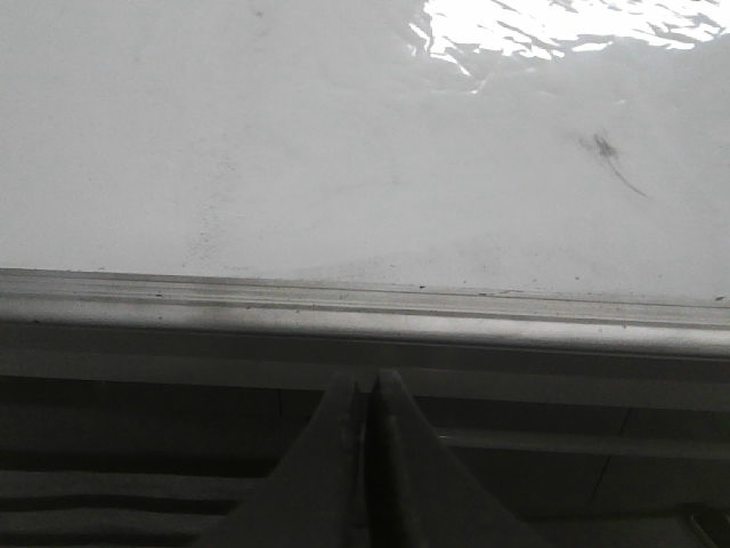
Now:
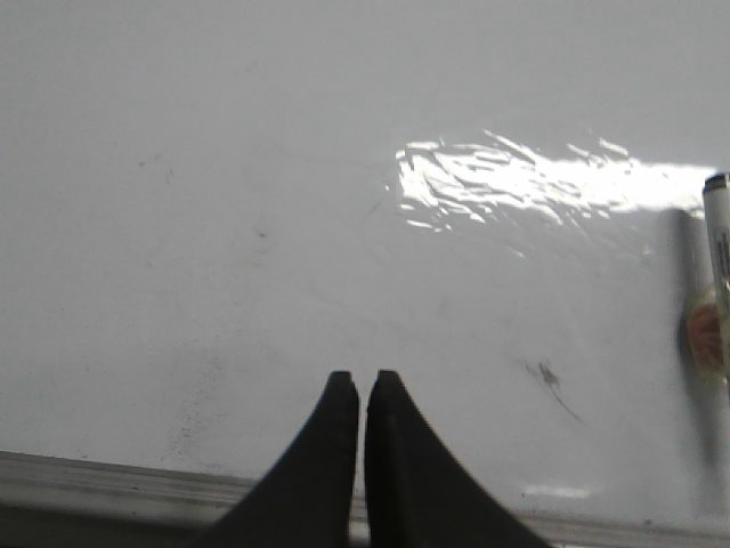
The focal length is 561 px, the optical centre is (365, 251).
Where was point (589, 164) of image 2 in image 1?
out of view
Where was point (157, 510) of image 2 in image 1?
[185, 315]
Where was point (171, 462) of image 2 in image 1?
[193, 268]
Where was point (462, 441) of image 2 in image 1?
[507, 227]
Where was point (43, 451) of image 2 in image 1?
[57, 265]
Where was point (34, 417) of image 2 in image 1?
[42, 231]
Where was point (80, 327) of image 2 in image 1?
[73, 133]
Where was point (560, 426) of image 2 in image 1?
[619, 203]
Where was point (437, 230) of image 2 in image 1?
out of view
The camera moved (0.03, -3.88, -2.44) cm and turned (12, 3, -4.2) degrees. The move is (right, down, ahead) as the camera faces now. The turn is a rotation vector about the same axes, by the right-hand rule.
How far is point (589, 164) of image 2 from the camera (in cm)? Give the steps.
Same point in image 1: out of view, so can't triangulate
Depth ≈ 26.6 cm
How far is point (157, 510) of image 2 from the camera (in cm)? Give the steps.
Same point in image 1: (185, 315)
Lens distortion: small
With the camera's turn undone = (185, 315) rotated by (-12, -3, 4.2) degrees = (134, 425)
Shift in y = 425 − 510 = -85 px
Pixels from centre = 425 − 251 = 174 px
Depth = (focal length × move down − pixels from centre × move ahead) ÷ shift = (561 × (-3.88) − 174 × (-2.44)) ÷ (-85) = (-2176.68 − (-424.56)) ÷ (-85) = -1752.12 ÷ (-85) = 20.6 cm
